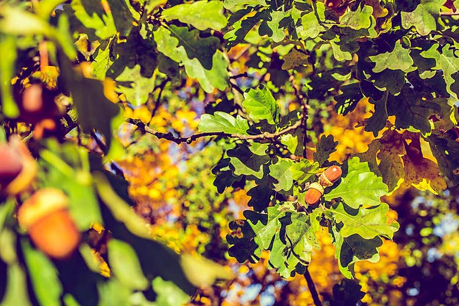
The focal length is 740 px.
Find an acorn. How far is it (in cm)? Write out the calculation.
Position in the image: (50, 223)
Opposite edges: (34, 193), (67, 257)
Apparent span = √((67 − 34)² + (257 − 193)²) = 72 px
Physical span ≈ 2.6 cm
Distance from the camera = focal length × physical span / apparent span = 740 × 2.6 / 72 = 26.7 cm
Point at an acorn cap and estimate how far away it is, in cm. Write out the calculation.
Position in the image: (41, 206)
Opposite edges: (17, 219), (64, 193)
Apparent span = √((64 − 17)² + (219 − 193)²) = 54 px
Physical span ≈ 1.9 cm
Distance from the camera = focal length × physical span / apparent span = 740 × 1.9 / 54 = 26.0 cm
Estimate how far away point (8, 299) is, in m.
0.266
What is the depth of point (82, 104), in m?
0.262
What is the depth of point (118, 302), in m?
0.277
